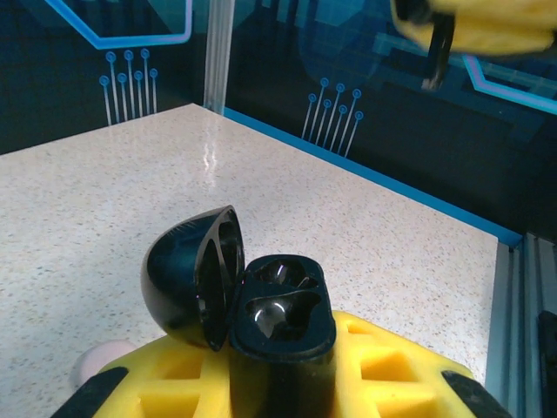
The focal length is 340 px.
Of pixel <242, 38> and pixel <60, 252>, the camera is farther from pixel <242, 38>.
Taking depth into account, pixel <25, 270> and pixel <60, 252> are 3.7 cm apart.
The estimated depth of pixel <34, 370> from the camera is 28.1 cm.
